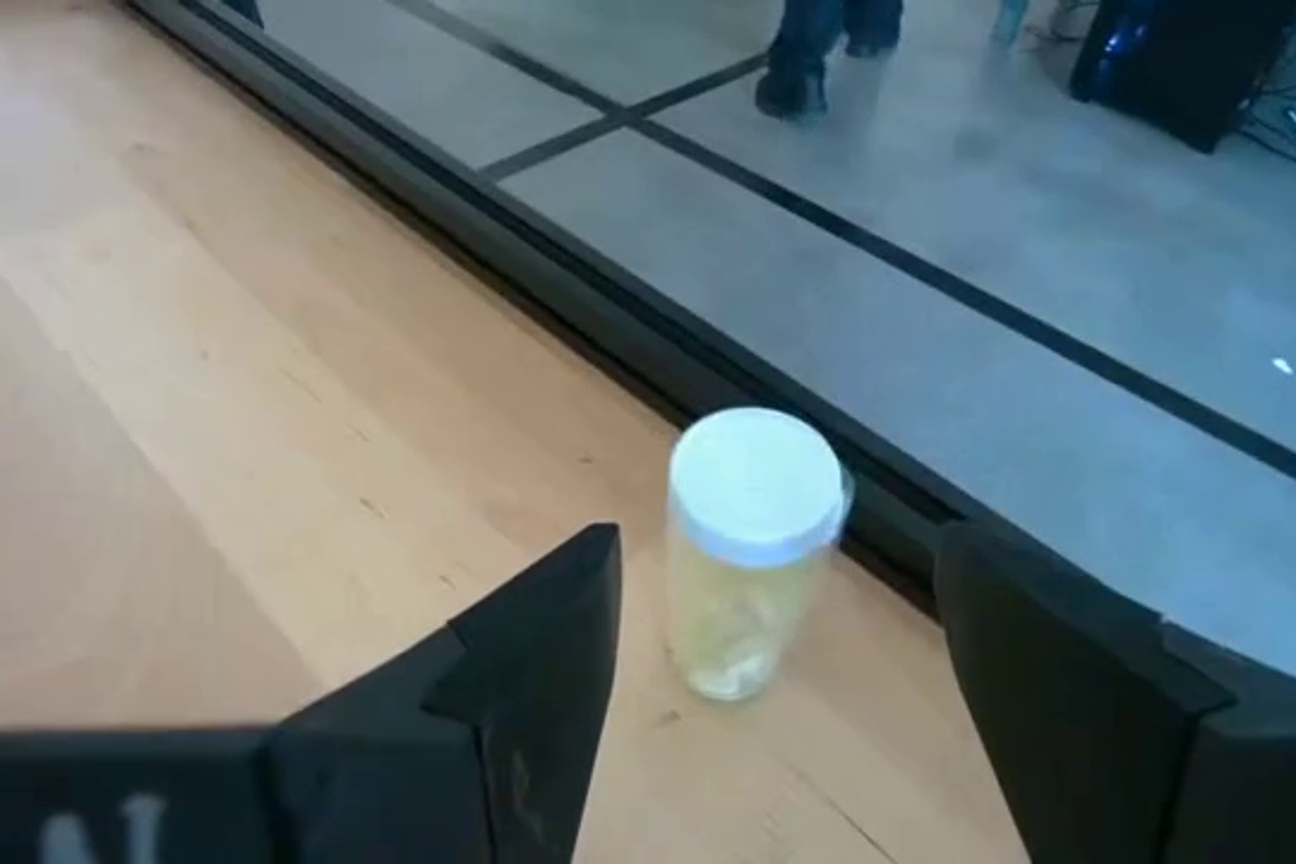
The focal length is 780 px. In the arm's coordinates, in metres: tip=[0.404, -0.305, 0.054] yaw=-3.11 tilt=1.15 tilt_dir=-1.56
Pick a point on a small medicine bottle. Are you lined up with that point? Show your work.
Small medicine bottle: pixel (750, 577)
Going straight down, the gripper lands at: (787, 596)
Gap right in the image ~ -0.006 m
Gap up in the image ~ 0.004 m
Image right, in the arm's axes = (cos(yaw), sin(yaw)) = (cos(-3.11), sin(-3.11)) = (-1.000, -0.032)
Image up, in the arm's axes = (-sin(yaw), cos(yaw)) = (0.032, -1.000)
Move = gap right * image right + gap up * image up = -0.006 * (-1.000, -0.032) + 0.004 * (0.032, -1.000) = (0.006, -0.004) m
Target = tip + move = (0.404, -0.305) + (0.006, -0.004) = (0.410, -0.309) m
Length of the move = sqrt(0.006**2 + (-0.004)**2) = 0.007 m
Lined up (within 0.02 m)? 0.007 < 0.02, so yes
